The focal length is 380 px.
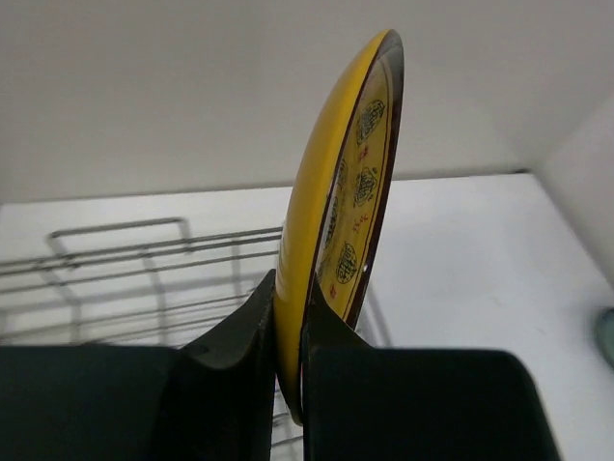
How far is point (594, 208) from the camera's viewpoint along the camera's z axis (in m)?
0.811

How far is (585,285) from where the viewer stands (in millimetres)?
755

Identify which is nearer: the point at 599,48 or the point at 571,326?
the point at 599,48

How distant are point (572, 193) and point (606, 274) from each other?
191mm

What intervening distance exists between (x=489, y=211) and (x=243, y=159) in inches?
21.14

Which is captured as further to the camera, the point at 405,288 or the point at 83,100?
the point at 405,288

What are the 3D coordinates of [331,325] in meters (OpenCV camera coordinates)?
(0.006, 0.023, 0.091)

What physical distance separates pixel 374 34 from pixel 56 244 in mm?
550

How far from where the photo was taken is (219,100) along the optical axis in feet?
1.722

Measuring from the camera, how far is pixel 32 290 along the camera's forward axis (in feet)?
1.729

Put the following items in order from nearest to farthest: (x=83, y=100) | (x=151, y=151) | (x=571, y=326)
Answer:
(x=83, y=100)
(x=151, y=151)
(x=571, y=326)

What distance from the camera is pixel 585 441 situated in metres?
0.577

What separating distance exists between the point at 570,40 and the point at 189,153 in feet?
2.043

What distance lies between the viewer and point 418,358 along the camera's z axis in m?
0.034

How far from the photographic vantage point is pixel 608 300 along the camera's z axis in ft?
2.452

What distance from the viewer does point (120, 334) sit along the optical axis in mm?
519

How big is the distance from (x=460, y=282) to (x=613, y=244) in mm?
373

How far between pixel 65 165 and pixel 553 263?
0.904 meters

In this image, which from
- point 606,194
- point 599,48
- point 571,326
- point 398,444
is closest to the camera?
point 398,444

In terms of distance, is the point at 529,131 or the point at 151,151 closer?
the point at 151,151

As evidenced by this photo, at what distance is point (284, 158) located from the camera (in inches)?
26.16

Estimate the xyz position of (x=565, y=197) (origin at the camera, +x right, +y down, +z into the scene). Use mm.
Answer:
(598, -76, 869)

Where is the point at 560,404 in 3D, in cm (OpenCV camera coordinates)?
(40.9, 28.0, 60.2)
